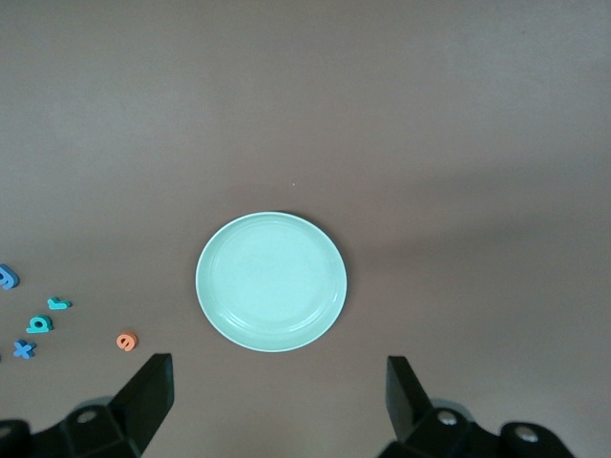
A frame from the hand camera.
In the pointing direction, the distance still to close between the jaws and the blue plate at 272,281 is 34 centimetres.
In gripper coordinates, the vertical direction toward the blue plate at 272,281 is down.
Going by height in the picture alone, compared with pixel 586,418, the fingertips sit higher.
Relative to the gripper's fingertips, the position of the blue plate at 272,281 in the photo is higher.
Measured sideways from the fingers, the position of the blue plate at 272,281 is 3 centimetres to the left.
